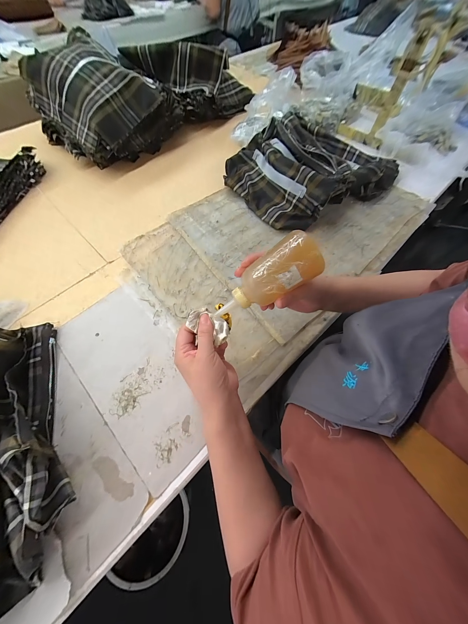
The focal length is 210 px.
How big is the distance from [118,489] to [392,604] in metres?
0.34

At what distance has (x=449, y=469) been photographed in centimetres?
12.6

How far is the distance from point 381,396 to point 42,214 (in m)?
0.84

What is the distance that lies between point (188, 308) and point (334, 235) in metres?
0.41

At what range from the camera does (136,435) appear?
1.127ft

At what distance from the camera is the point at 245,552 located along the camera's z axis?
240mm

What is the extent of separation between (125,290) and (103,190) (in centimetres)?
37.4

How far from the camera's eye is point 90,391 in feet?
1.23

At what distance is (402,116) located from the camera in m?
0.74

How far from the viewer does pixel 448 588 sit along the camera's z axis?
3.73 inches

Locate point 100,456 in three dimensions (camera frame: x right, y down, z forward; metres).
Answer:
(-0.208, 0.225, 0.331)

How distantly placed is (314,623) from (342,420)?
0.12 meters

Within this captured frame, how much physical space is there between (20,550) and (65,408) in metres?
0.17

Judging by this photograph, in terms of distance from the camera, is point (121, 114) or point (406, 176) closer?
point (121, 114)

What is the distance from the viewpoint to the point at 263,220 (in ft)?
1.84

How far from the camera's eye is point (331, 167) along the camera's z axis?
54.6cm

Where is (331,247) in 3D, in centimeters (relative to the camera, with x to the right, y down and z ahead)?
(23.9, -15.7, 52.1)

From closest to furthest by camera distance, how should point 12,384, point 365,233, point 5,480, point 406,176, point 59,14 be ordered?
point 5,480, point 12,384, point 365,233, point 406,176, point 59,14

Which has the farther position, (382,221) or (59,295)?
(382,221)

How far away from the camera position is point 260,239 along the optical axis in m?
0.54

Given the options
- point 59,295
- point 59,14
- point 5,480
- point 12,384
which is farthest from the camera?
point 59,14

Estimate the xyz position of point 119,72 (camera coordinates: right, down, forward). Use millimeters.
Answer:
(-320, -670, 597)

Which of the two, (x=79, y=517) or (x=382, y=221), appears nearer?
(x=79, y=517)
